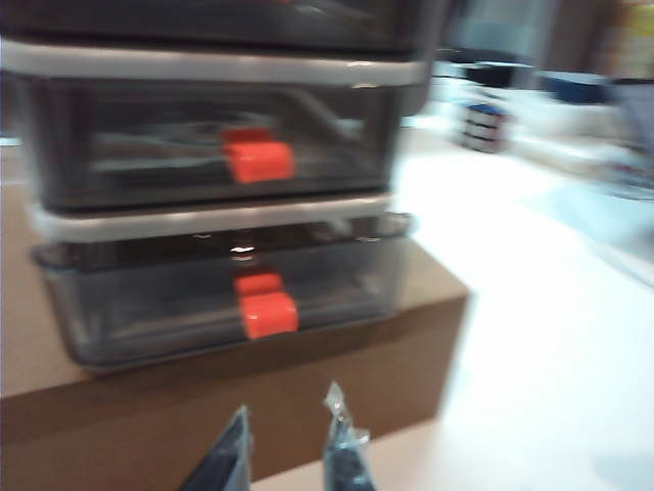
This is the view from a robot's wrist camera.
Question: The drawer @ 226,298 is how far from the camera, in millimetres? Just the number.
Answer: 183

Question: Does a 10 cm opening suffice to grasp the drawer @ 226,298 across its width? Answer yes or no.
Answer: Yes

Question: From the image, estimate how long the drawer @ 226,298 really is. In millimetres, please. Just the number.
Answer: 137

